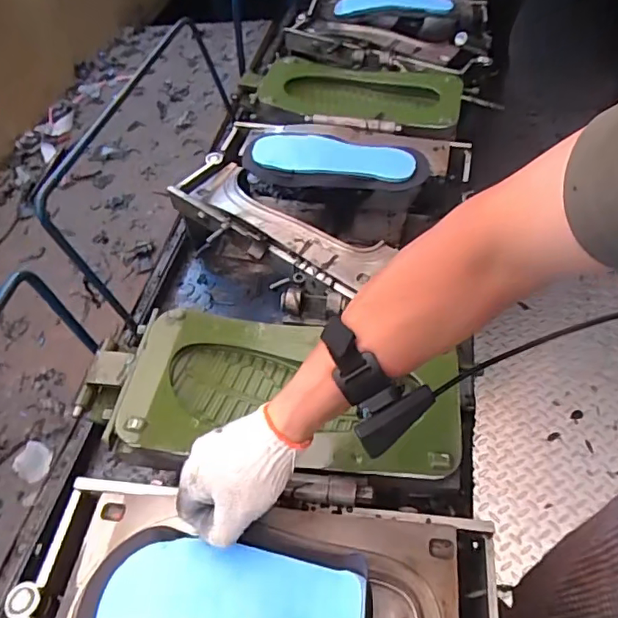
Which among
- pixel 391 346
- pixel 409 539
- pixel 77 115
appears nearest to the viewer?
pixel 391 346

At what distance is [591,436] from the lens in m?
1.390

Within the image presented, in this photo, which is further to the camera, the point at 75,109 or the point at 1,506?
the point at 75,109

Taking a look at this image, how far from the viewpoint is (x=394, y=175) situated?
74.6cm

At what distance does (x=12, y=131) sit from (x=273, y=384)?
3.438 ft

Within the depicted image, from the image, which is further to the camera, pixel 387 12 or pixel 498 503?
pixel 498 503

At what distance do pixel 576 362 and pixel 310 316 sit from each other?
1.178 m

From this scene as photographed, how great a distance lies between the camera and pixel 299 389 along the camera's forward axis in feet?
1.319

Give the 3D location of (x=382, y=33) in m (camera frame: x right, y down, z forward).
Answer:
(0.152, -0.572, 1.076)

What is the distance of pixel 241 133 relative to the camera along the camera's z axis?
92.7 cm

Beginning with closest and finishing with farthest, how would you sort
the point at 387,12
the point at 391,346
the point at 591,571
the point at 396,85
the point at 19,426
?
1. the point at 391,346
2. the point at 591,571
3. the point at 19,426
4. the point at 396,85
5. the point at 387,12

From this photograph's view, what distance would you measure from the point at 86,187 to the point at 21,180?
156mm

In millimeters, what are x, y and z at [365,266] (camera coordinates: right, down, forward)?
(73, -56, 678)

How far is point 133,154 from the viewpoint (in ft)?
3.774

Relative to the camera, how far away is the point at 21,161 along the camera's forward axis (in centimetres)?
119.0

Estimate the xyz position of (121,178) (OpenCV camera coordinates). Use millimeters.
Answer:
(-387, -270, 1104)

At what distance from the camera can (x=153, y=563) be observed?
439mm

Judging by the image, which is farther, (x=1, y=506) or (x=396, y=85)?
(x=396, y=85)

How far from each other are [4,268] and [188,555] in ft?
2.503

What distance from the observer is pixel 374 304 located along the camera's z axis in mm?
384

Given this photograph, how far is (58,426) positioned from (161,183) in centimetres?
52.4

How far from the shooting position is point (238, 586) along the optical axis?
0.421 m

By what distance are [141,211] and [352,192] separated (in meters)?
0.466
